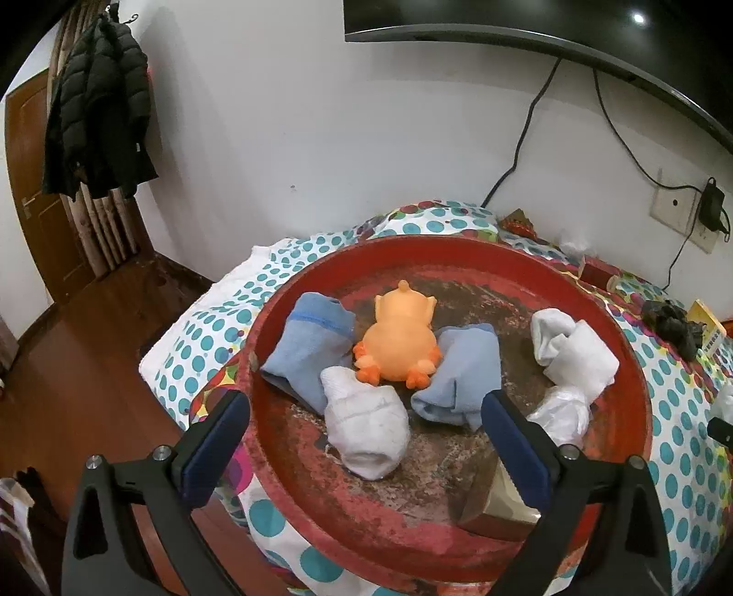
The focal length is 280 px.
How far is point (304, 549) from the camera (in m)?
0.114
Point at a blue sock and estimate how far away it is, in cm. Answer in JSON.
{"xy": [305, 348], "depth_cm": 17.7}
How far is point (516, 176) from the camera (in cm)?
36.9
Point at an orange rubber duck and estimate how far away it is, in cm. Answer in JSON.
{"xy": [397, 341], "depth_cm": 17.9}
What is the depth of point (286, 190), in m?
0.650
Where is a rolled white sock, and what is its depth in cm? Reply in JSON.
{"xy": [367, 429], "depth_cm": 14.2}
